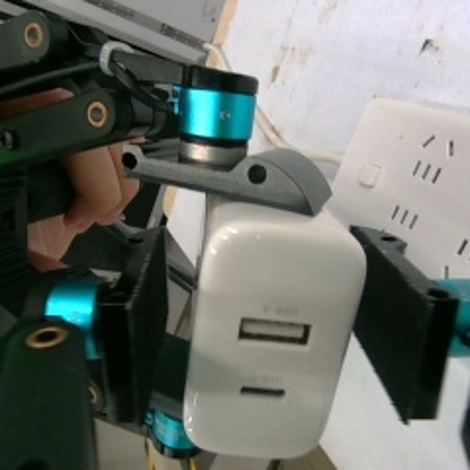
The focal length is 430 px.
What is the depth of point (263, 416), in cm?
6.5
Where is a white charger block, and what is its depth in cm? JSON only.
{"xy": [284, 259], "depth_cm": 5.7}
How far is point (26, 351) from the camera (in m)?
0.075
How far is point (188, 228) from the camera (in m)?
0.517
